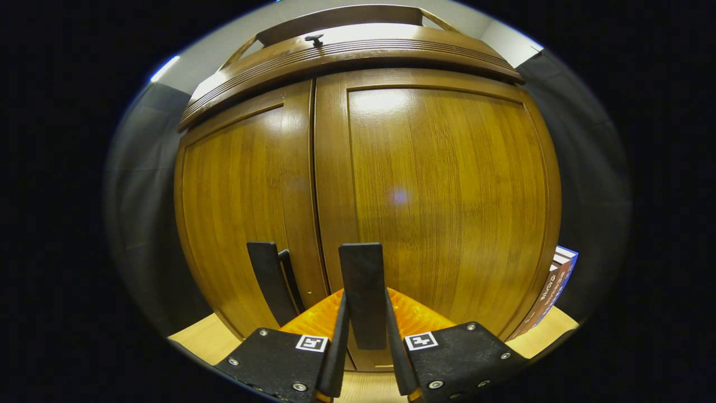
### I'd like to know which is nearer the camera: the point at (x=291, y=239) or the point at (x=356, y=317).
The point at (x=356, y=317)

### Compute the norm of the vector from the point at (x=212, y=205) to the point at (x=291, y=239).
14.3 cm

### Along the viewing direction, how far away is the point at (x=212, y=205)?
18.7 cm

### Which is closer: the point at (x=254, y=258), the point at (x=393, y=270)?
The point at (x=254, y=258)

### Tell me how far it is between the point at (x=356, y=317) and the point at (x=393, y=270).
6.5 cm

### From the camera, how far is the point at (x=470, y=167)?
14.7 cm

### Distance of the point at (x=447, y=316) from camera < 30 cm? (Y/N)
Y

